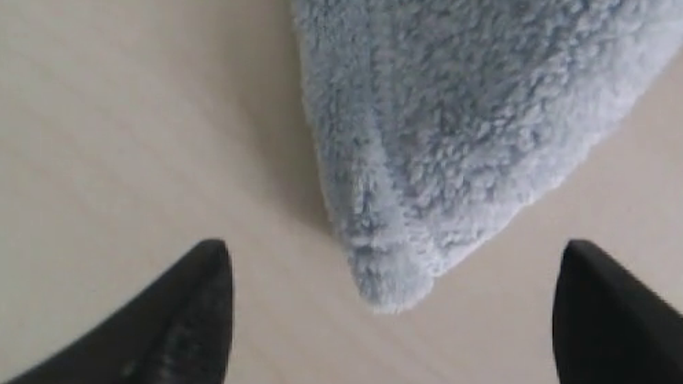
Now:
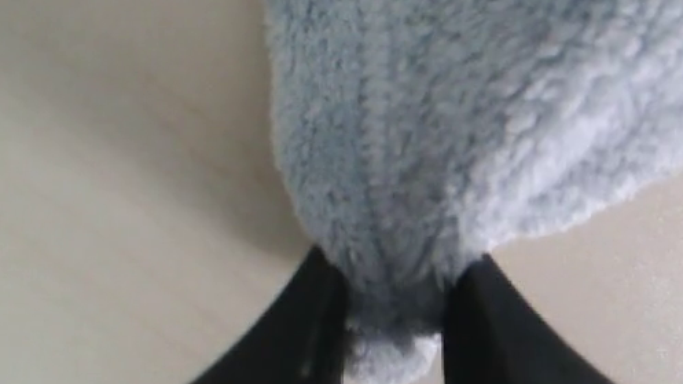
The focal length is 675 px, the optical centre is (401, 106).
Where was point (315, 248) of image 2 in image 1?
on the gripper
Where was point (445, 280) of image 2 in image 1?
moved
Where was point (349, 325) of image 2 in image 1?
moved
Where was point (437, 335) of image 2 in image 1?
moved
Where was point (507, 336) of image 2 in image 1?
on the gripper
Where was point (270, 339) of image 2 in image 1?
on the gripper
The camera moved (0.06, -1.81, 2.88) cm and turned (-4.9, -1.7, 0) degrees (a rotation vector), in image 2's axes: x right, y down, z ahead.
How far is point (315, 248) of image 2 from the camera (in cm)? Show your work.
In image 1: it moves with the camera, so can't triangulate
Depth by eye: about 11.2 cm
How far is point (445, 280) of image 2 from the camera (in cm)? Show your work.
In image 1: it moved, so can't triangulate
Depth by eye: about 10.5 cm
